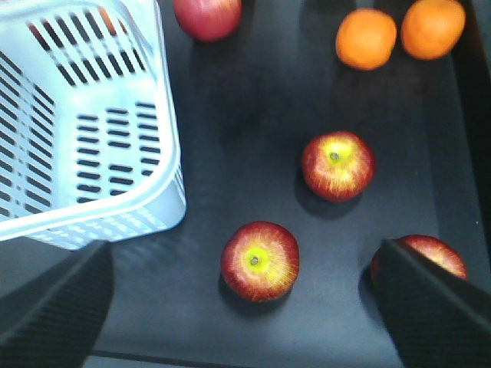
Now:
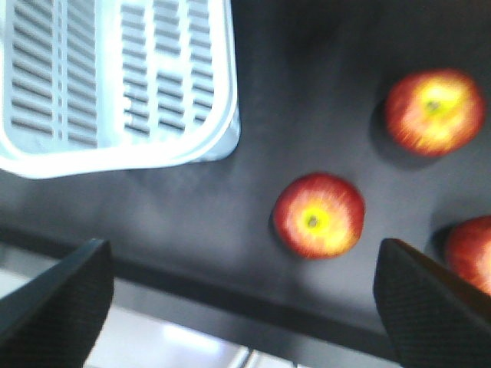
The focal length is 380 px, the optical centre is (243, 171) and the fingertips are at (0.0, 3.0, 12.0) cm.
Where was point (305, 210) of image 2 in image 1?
[247, 251]
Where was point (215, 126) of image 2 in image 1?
[162, 175]
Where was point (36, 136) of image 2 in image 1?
out of view
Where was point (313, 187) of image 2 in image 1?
[251, 230]
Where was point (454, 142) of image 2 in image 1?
[356, 182]
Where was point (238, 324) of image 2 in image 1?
out of view
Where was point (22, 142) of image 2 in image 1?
out of view
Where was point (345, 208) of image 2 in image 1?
[280, 243]
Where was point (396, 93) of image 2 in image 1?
[305, 151]
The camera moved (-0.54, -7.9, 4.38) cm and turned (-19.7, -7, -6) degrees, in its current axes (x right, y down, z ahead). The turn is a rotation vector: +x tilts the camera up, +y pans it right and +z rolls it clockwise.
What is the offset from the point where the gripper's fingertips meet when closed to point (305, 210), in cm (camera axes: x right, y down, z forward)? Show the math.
Match in image 1: (247, 251)
Lens distortion: small
Corrected for the turn = (247, 251) rotated by (19.7, 7, 6) degrees = (292, 122)
Shift in y = 122 - 210 = -88 px
Pixels from centre = 122 - 171 = -49 px
Depth = (focal length * move down - pixels from centre * move ahead) / shift = (380 * (-7.9) - (-49) * 4.38) / (-88) = (-3002 - (-214.62)) / (-88) = -2787.38 / (-88) = 31.7 cm
Right of the camera = (x - centre x) * depth / focal length = (305 - 243) * 31.7 / 380 = 5.2 cm
Down from the camera = (y - centre y) * depth / focal length = (210 - 171) * 31.7 / 380 = 3.3 cm
From the fingertips = (right, down, depth) - fingertips = (5.2, 3.3, 31.7) - (0.0, 3.0, 12.0) = (5.2, 0.3, 19.7) cm
Between the fingers? no
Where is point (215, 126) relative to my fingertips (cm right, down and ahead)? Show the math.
Match in image 1: (162, 175)
Lens distortion: small
Corrected for the turn = (162, 175) rotated by (19.7, 7, 6) degrees = (214, 34)
Shift in y = 34 - 126 = -92 px
Pixels from centre = 34 - 171 = -137 px
Depth = (focal length * move down - pixels from centre * move ahead) / shift = (380 * (-7.9) - (-137) * 4.38) / (-92) = (-3002 - (-600.06)) / (-92) = -2401.94 / (-92) = 26.1 cm
Right of the camera = (x - centre x) * depth / focal length = (215 - 243) * 26.1 / 380 = -1.9 cm
Down from the camera = (y - centre y) * depth / focal length = (126 - 171) * 26.1 / 380 = -3.1 cm
From the fingertips = (right, down, depth) - fingertips = (-1.9, -3.1, 26.1) - (0.0, 3.0, 12.0) = (-1.9, -6.1, 14.1) cm
Between the fingers? no
